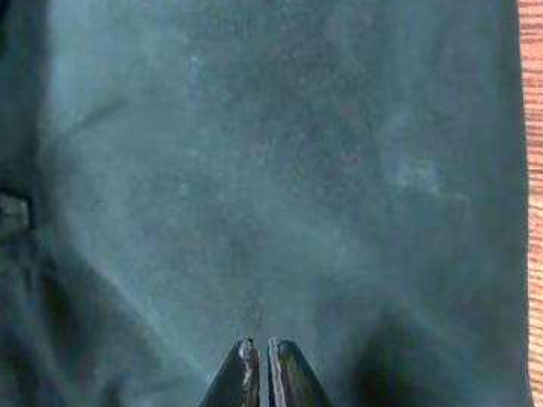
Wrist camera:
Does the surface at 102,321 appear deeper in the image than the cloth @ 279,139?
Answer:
yes
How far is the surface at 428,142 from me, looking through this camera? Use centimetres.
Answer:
13.7
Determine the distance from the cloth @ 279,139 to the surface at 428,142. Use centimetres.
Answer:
4.8
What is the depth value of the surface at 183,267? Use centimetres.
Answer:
18.0
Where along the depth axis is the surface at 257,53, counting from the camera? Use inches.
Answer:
6.5
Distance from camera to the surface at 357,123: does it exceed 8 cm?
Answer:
yes
